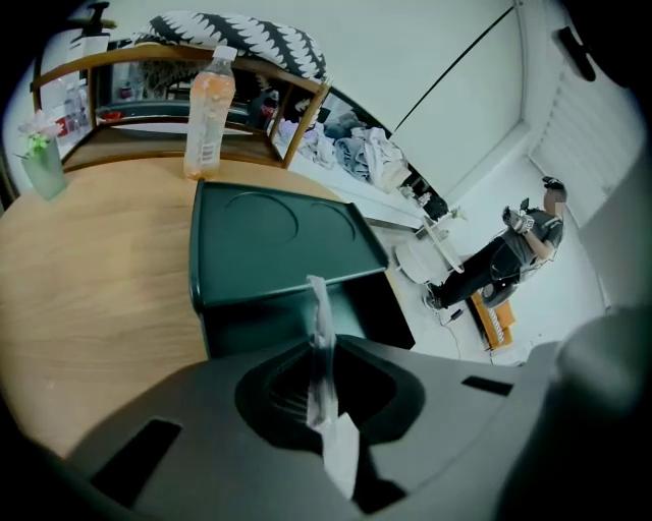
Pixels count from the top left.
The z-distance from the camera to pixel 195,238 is 4.0 inches.
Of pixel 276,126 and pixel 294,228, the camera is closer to pixel 294,228.
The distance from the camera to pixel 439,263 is 43.6 inches.
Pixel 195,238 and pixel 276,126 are 22.8 inches apart.
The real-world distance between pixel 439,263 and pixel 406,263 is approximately 11.1 inches.
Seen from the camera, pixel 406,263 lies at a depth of 50.9 inches.
